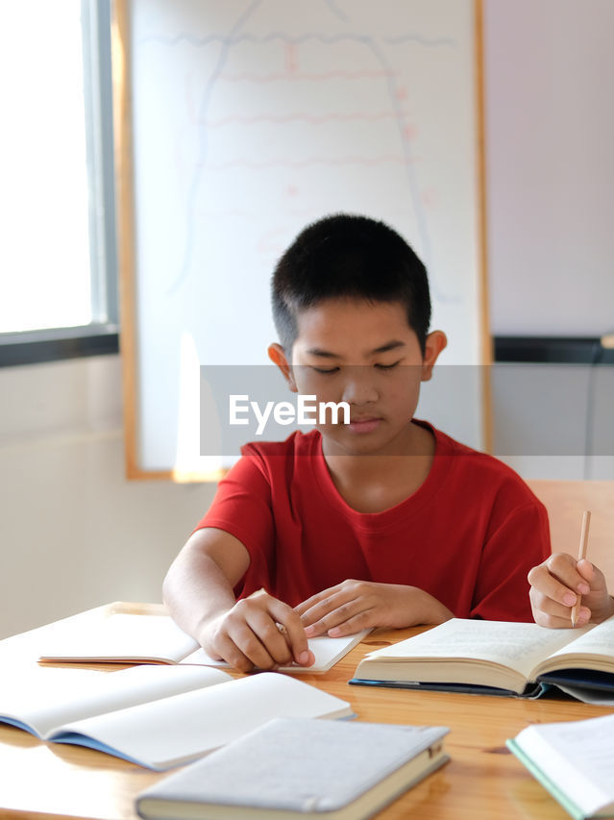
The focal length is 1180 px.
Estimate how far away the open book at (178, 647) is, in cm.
121.5
